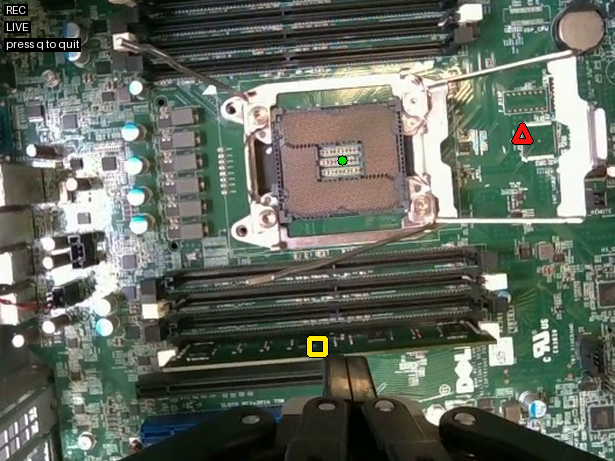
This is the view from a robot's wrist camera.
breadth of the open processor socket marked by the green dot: 86 millimetres
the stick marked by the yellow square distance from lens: 199 millimetres
